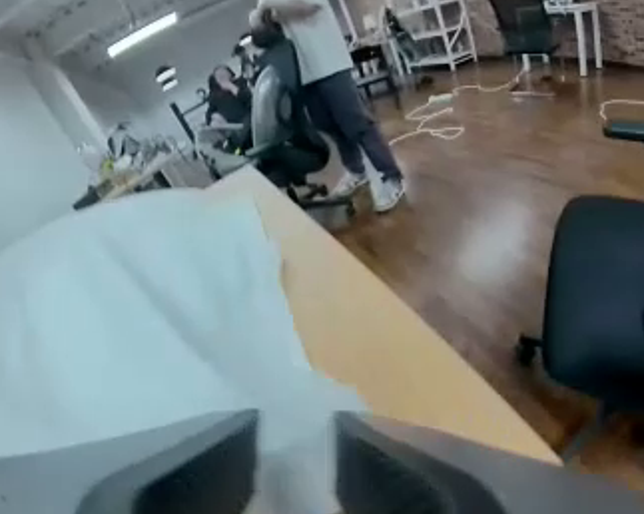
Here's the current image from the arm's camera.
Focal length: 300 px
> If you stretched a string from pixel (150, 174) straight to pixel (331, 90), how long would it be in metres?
1.18 m
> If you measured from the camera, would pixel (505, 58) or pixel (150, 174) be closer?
pixel (150, 174)
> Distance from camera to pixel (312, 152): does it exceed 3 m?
no
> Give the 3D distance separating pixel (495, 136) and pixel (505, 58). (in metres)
3.03 m
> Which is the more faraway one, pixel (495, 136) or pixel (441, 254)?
pixel (495, 136)
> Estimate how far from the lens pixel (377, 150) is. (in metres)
1.70 m
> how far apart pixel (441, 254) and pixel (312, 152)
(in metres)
0.85 m
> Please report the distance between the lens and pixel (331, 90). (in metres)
1.51 m
